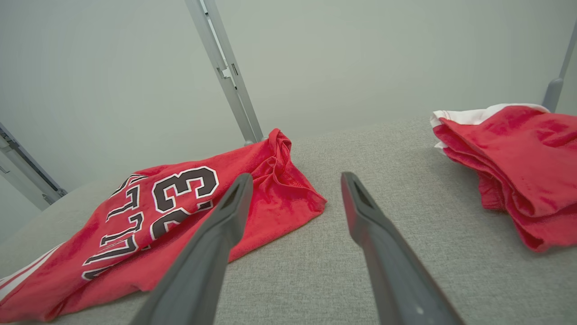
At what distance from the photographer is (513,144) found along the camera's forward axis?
20.0cm

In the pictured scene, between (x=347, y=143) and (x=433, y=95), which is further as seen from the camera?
(x=433, y=95)

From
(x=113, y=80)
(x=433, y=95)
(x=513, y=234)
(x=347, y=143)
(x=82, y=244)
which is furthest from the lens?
(x=113, y=80)

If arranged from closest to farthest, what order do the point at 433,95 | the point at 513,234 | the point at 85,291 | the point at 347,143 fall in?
the point at 513,234 → the point at 85,291 → the point at 347,143 → the point at 433,95

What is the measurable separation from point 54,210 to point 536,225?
0.800 meters

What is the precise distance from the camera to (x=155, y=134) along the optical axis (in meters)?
0.857

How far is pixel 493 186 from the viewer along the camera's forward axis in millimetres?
200

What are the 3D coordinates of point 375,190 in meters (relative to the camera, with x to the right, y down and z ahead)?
(0.106, 0.035, 0.268)

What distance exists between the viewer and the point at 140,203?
274 mm

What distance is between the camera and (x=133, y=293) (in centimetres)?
23.4

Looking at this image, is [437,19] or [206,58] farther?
[206,58]

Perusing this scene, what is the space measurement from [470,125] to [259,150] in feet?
0.851

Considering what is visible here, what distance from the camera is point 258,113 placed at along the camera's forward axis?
78.0 centimetres

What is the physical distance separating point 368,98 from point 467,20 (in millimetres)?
321

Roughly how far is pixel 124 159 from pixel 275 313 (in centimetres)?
102.2

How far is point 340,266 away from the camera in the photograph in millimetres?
202

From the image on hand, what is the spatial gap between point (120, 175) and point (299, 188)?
51.7 cm

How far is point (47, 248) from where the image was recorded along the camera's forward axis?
357 millimetres

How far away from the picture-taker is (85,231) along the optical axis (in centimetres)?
28.2

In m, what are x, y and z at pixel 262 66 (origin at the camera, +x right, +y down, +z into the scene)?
(-0.080, -0.297, 0.693)

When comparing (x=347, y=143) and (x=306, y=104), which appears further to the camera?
(x=306, y=104)

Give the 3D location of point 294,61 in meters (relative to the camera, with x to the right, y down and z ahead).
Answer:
(0.021, -0.306, 0.674)

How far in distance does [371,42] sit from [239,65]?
39.8cm
